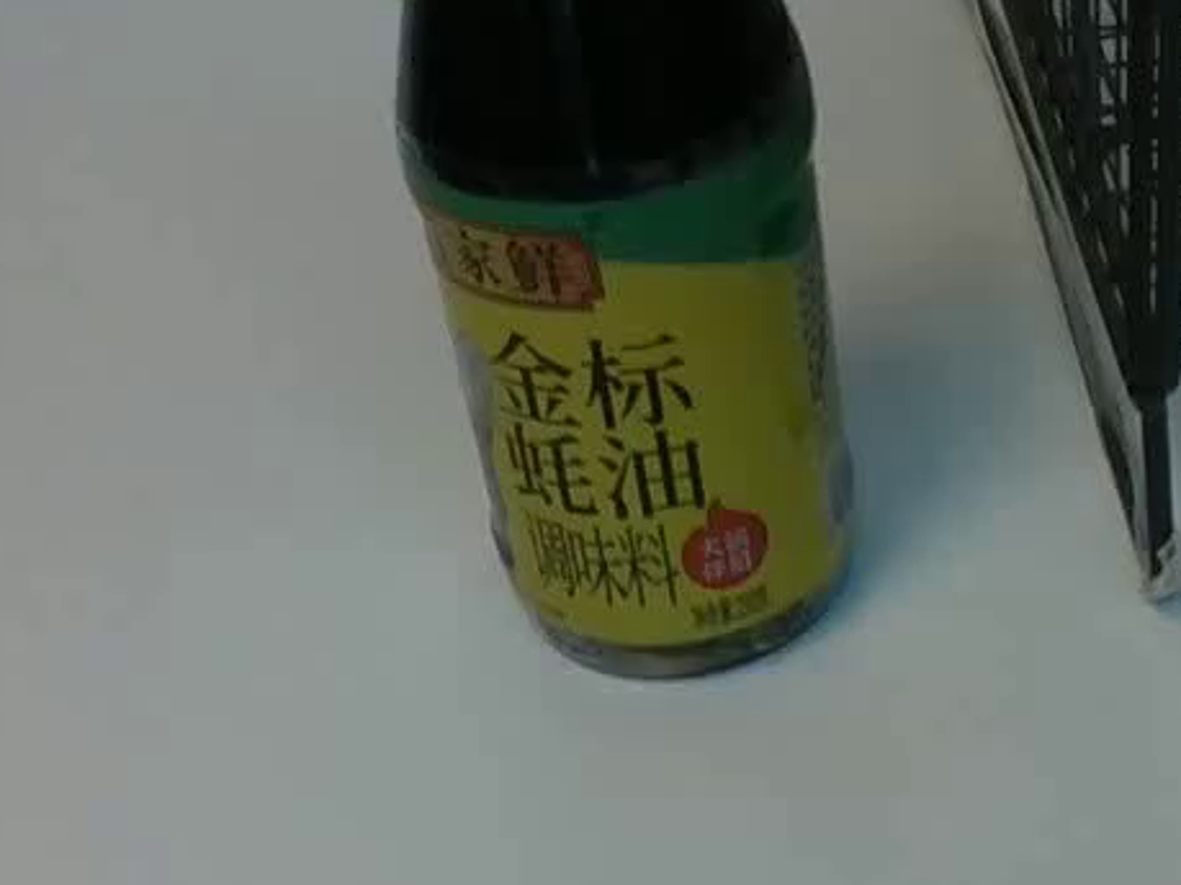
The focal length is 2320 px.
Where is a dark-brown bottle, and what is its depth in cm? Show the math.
Location: (618, 279)
Opposite edges: (414, 195), (813, 156)
Size in the image = √((813 − 414)² + (195 − 156)²) = 401 px
Actual size ≈ 5.4 cm
Depth = focal length × actual size / size in the image = 2320 × 5.4 / 401 = 31.2 cm
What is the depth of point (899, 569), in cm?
37.1
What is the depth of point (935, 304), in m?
0.426
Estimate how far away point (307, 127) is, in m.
0.497
